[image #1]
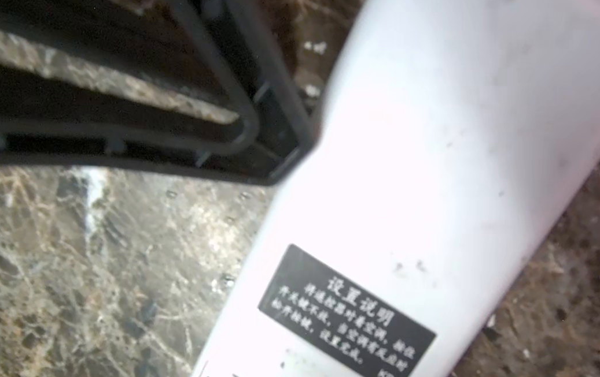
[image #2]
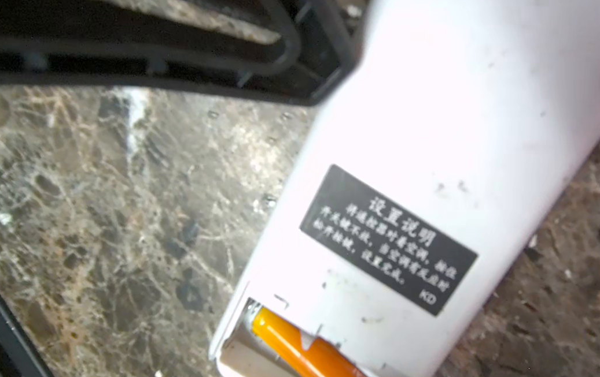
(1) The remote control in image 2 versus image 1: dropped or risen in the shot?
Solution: risen
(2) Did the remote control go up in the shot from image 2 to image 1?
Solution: no
